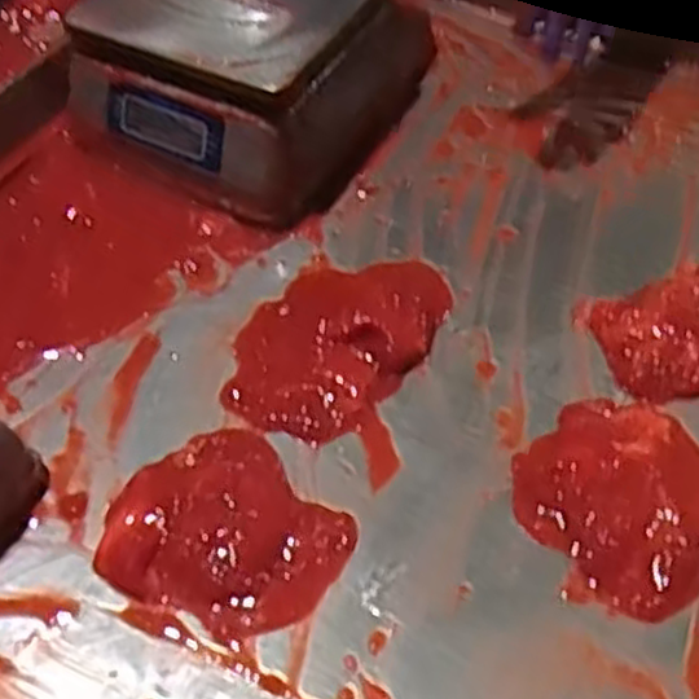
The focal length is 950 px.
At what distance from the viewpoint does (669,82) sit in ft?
2.90

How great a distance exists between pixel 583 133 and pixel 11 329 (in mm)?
514

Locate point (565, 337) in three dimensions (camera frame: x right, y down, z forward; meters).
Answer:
(0.160, -0.009, 0.713)

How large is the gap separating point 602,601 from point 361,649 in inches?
5.85

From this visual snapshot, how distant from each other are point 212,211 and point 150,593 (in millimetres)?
349

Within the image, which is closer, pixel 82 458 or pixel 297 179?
pixel 82 458

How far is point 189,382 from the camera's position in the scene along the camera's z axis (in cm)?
69.3

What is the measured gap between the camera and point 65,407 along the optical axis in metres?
0.69

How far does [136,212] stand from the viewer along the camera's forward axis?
31.65 inches

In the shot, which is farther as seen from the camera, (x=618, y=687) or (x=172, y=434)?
(x=172, y=434)

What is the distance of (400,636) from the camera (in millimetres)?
570

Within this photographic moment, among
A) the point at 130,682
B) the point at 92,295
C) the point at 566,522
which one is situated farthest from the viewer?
the point at 92,295

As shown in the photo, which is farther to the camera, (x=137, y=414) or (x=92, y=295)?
(x=92, y=295)

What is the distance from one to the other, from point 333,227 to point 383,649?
1.201 ft

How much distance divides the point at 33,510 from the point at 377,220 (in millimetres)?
360

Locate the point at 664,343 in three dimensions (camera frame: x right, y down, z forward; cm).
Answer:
(22.3, -0.4, 68.3)

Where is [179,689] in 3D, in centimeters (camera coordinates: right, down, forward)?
(-9.8, 19.5, 54.3)

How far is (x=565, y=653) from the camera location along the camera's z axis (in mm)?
562

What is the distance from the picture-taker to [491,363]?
701mm

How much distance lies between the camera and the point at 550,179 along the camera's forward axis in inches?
31.85

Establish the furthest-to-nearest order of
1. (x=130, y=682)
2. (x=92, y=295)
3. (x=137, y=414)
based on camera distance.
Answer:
(x=92, y=295) > (x=137, y=414) > (x=130, y=682)

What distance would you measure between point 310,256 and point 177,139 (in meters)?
0.15

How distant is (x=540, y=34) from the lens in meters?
0.73
